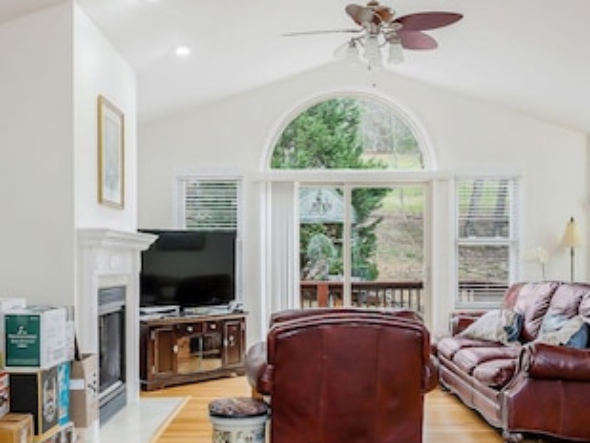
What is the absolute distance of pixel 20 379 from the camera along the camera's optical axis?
138 inches

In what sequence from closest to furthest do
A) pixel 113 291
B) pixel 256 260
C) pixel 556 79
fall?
pixel 113 291, pixel 556 79, pixel 256 260

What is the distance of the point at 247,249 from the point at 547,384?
4.18 metres

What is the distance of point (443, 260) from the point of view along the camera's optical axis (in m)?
8.16

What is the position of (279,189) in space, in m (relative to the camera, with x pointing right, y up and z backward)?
(-0.17, 0.34, -8.23)

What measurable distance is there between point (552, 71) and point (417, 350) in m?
3.83

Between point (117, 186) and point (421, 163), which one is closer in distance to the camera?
point (117, 186)

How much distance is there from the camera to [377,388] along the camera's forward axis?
379cm

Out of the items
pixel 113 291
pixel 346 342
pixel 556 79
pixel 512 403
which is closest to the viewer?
pixel 346 342

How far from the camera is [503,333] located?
6.24 meters

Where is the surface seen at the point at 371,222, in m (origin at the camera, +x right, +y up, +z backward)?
(0.86, -0.02, -8.33)

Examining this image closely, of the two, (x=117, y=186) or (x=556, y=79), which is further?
(x=556, y=79)

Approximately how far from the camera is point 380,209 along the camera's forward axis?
834 centimetres

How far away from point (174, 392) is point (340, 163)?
323cm

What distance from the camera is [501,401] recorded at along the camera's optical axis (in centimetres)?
465

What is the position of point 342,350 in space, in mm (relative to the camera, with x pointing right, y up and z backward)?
(245, -662, -3764)

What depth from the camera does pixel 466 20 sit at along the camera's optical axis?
607cm

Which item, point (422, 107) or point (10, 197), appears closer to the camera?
point (10, 197)

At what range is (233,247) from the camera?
7.71m

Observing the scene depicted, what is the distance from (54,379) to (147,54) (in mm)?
3203

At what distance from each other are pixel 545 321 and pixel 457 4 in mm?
2508

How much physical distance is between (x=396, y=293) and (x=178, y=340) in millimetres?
2715

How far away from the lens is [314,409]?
3788 mm
